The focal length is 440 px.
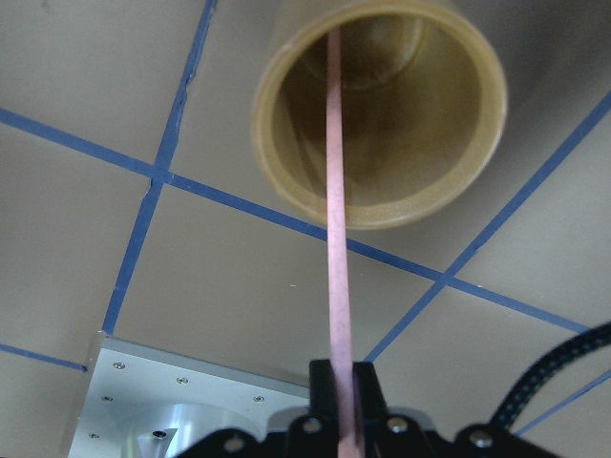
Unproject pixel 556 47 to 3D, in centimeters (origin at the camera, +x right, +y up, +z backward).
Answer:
(14.2, 10.4, -25.2)

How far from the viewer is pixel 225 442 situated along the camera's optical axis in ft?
0.341

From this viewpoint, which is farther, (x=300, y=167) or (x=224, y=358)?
(x=224, y=358)

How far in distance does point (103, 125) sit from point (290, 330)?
0.228m

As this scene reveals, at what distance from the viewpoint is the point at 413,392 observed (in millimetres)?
464

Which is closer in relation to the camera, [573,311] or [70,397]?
[573,311]

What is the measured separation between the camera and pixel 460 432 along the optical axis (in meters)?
0.109

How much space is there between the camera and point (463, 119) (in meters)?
0.192

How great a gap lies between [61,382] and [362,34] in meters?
0.428

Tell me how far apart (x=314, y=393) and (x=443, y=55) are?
6.42 inches

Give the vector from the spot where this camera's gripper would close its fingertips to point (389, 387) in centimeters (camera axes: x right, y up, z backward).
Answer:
(7.2, -10.6, -29.8)

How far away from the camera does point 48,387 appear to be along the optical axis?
447 mm

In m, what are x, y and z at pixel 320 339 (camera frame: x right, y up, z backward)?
(0.012, -0.101, -0.408)

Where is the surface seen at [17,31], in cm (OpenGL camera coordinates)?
(-15.9, 10.8, -24.2)

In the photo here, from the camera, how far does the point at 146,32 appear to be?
0.799ft

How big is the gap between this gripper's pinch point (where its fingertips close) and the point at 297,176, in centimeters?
8.7

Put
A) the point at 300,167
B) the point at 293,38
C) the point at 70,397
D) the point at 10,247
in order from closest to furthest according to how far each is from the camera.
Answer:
1. the point at 293,38
2. the point at 300,167
3. the point at 10,247
4. the point at 70,397

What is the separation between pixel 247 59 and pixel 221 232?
0.129m

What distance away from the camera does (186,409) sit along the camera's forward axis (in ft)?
1.475

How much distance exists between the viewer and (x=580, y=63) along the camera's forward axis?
0.258 m

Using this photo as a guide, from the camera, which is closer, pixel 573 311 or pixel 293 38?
pixel 293 38

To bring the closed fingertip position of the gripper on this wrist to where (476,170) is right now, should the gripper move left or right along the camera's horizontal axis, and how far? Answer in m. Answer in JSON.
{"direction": "right", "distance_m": 0.060}

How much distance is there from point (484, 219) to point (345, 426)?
23.1 cm

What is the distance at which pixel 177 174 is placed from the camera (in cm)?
29.9

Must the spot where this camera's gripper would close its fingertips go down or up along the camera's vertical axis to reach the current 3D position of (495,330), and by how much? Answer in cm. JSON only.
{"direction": "down", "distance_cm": 3.5}

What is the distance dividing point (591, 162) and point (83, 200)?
349 millimetres

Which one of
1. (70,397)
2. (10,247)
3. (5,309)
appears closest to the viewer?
(10,247)
